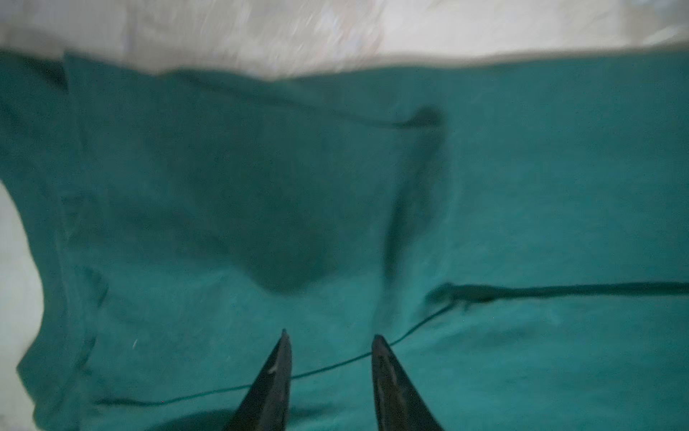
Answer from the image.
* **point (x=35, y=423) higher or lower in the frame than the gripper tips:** lower
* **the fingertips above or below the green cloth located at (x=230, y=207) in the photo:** below
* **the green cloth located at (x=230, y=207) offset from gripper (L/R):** 6 centimeters left
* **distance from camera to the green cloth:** 14 centimeters
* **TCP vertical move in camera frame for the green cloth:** up
